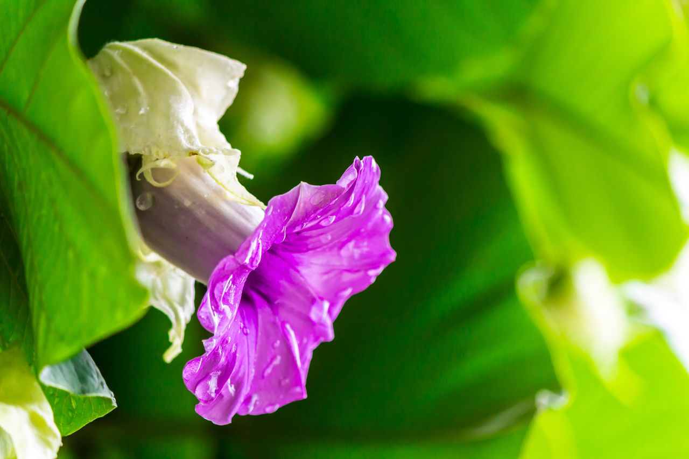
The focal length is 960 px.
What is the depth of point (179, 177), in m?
0.177
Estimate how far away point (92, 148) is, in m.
0.139
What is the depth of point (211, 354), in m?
0.169
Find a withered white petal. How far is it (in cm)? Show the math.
Location: (173, 106)
Edge pixels: (112, 43), (260, 204)
Size in pixels = sqrt((260 - 112)^2 + (204 - 43)^2) = 219 px
True size ≈ 4.0 cm
Distance from the camera = focal length * true size / size in pixels = 960 * 4.0 / 219 = 17.5 cm
